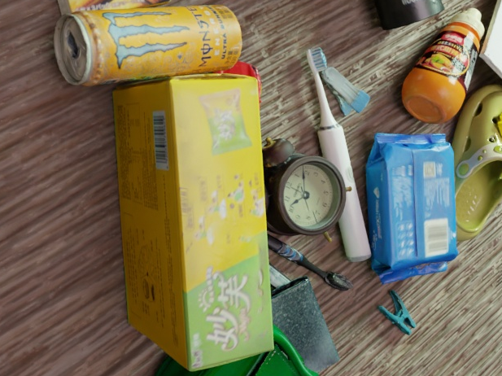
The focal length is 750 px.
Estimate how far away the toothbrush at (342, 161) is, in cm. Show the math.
Edges: (311, 49), (360, 261)
Actual size across the line of sight ≈ 22.0 cm
Apparent size = √((360 − 311)² + (261 − 49)²) = 218 px
Depth = focal length × actual size / apparent size = 750 × 22.0 / 218 = 75.7 cm
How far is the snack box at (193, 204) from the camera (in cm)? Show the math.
Edges: (184, 76), (203, 368)
Actual size across the line of sight ≈ 23.2 cm
Apparent size = √((203 − 184)² + (368 − 76)²) = 293 px
Depth = focal length × actual size / apparent size = 750 × 23.2 / 293 = 59.4 cm
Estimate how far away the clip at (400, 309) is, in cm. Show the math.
Edges: (378, 305), (409, 334)
Actual size across the line of sight ≈ 4.6 cm
Apparent size = √((409 − 378)² + (334 − 305)²) = 42 px
Depth = focal length × actual size / apparent size = 750 × 4.6 / 42 = 82.1 cm
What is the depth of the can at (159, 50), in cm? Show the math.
Edges: (55, 50), (242, 38)
Actual size across the line of sight ≈ 15.5 cm
Apparent size = √((242 − 55)² + (50 − 38)²) = 187 px
Depth = focal length × actual size / apparent size = 750 × 15.5 / 187 = 62.2 cm
